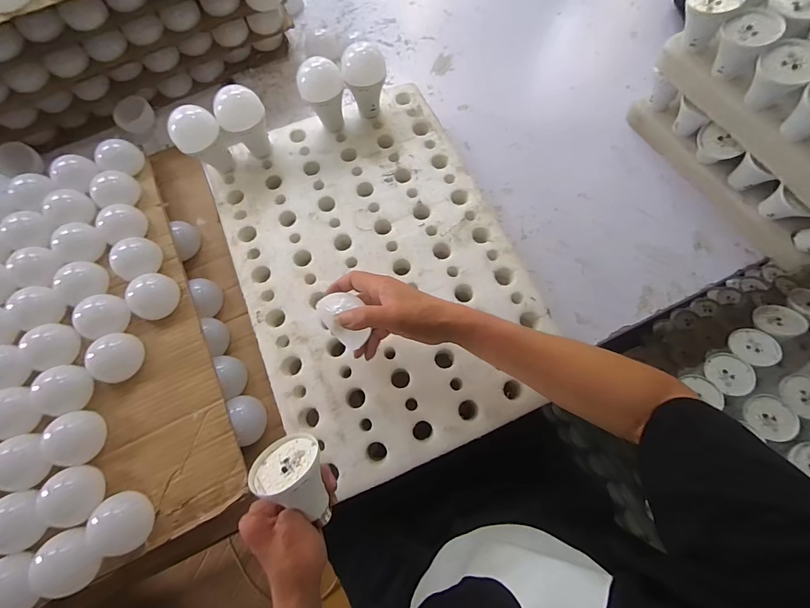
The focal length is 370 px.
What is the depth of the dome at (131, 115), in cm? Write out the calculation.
Edge pixels: (112, 115), (155, 115)
True size ≈ 7.8 cm
Size in the image = 155 − 112 = 43 px
Depth = focal length × true size / size in the image = 370 × 7.8 / 43 = 67.1 cm
